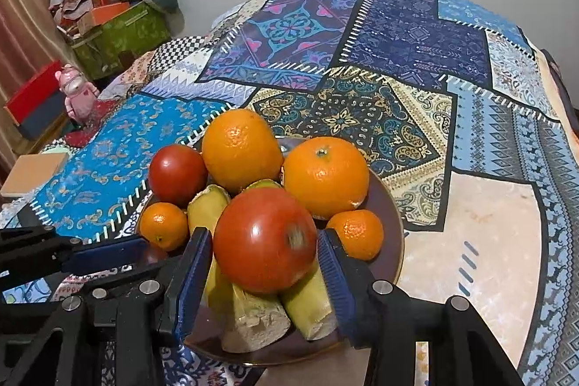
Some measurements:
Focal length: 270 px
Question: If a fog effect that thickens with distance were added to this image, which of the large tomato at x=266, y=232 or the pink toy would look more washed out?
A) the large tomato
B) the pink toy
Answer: B)

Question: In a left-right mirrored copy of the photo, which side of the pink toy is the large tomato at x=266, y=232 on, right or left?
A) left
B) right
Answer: A)

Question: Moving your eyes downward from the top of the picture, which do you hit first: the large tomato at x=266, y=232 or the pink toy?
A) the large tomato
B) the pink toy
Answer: B)

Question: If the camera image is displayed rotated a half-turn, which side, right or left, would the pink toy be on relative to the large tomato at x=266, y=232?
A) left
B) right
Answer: B)

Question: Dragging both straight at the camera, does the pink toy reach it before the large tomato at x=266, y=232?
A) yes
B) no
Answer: B)

